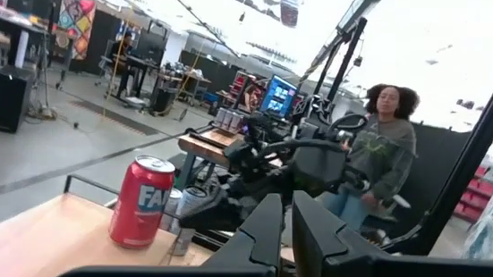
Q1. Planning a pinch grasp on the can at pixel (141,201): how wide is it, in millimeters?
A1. 61

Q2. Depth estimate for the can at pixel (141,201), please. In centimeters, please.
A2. 38.4

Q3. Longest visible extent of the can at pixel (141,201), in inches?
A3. 5.2

